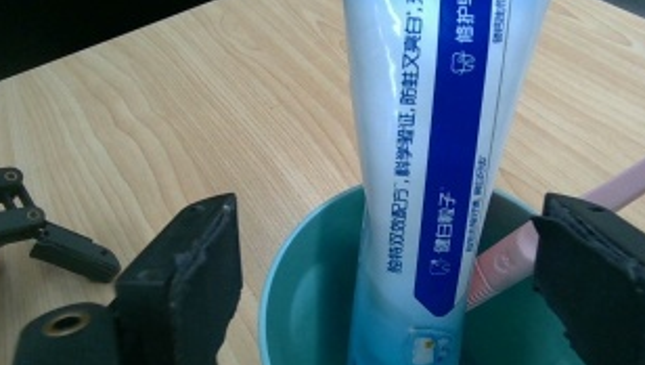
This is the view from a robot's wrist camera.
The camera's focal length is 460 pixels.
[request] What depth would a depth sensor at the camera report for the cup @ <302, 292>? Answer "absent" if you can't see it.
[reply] 144mm
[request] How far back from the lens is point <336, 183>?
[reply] 277mm
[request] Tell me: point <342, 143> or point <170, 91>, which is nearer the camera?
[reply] point <342, 143>
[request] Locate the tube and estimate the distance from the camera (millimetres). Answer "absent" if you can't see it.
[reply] <440, 156>, 100mm
